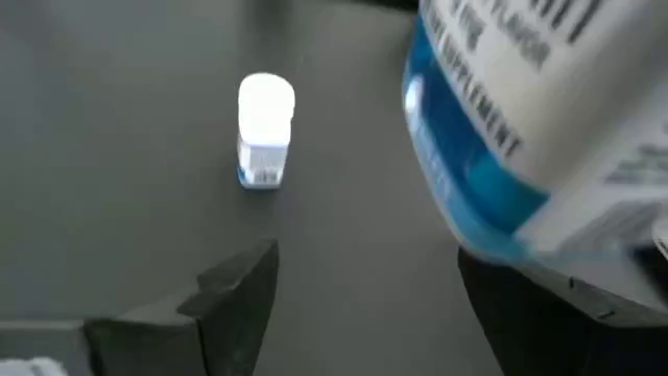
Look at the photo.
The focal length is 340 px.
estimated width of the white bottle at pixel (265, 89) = 3.7 cm
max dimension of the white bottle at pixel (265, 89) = 9.6 cm
